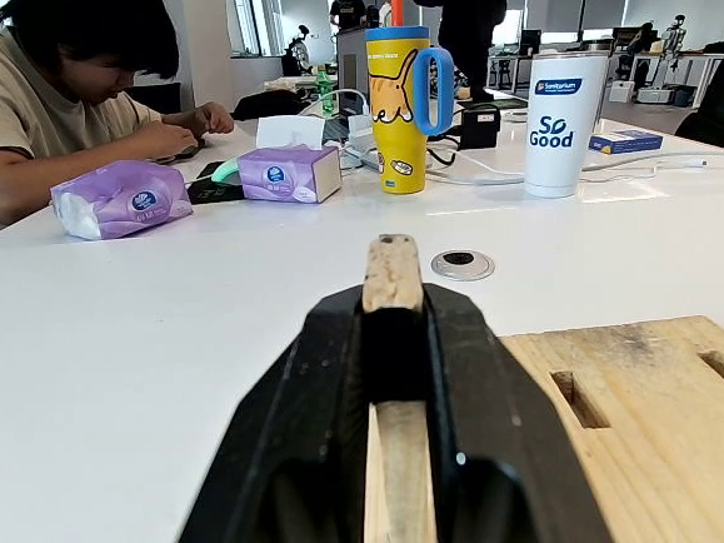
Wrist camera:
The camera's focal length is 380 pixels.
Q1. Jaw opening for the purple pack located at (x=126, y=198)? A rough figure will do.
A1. 8 cm

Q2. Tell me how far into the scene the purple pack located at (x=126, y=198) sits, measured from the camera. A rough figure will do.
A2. 40 cm

